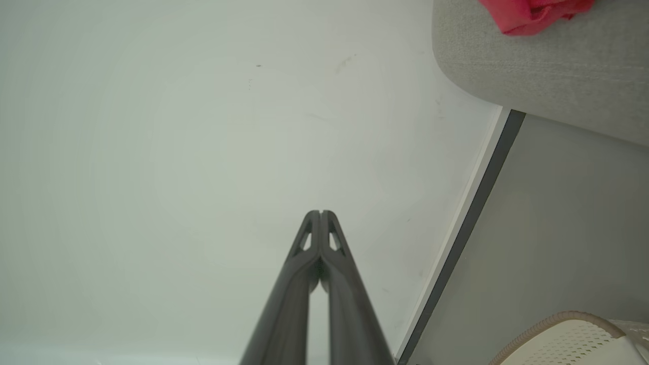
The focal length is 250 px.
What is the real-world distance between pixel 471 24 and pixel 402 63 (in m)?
0.268

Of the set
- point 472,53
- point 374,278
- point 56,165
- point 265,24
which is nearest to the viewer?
point 472,53

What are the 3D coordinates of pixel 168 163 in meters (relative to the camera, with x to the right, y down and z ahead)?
(-0.353, -0.087, 0.570)

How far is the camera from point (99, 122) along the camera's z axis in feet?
1.687

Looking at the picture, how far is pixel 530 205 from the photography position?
53.7 cm

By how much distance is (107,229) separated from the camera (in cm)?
64.5

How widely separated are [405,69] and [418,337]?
941 mm

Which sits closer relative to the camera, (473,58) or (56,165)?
(473,58)

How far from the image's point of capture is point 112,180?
0.579 m

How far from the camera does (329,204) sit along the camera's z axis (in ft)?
2.109

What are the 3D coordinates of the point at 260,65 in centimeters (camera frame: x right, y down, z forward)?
(-11.9, -26.8, 48.6)

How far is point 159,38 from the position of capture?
45.2 centimetres

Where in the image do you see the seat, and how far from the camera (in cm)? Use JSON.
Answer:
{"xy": [552, 66], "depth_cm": 17.8}

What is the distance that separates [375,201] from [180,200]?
0.496m

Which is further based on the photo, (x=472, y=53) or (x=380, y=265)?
(x=380, y=265)

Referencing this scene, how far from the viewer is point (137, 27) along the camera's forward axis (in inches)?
17.30

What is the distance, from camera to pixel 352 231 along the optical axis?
2.268 ft

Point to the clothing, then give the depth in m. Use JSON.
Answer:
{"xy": [533, 12], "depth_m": 0.140}

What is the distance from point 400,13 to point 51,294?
1232 millimetres
